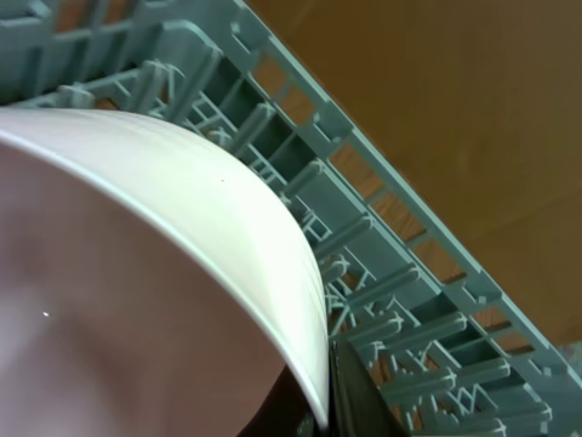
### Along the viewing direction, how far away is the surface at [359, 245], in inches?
About 13.5 inches.

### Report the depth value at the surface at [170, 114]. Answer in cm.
The depth is 32.3 centimetres.

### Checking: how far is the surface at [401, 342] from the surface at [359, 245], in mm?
~88 millimetres

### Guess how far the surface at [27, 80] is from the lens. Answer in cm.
I'd say 24.0 centimetres.

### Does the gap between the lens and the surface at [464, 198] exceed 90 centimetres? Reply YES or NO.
NO

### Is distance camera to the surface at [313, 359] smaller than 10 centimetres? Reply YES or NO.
YES

